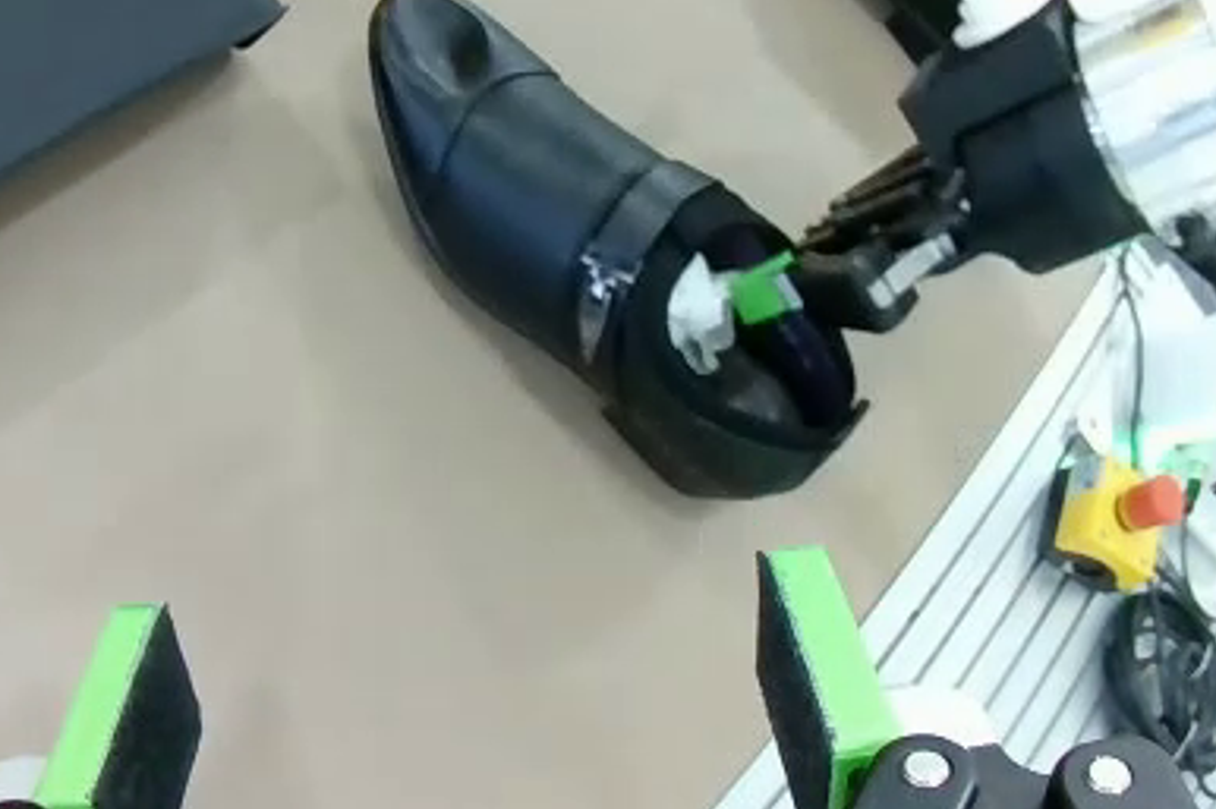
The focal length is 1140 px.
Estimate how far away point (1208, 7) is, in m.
0.297
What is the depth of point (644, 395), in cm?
44.9
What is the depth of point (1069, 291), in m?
0.666
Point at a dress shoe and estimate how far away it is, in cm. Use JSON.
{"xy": [546, 209], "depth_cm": 45.0}
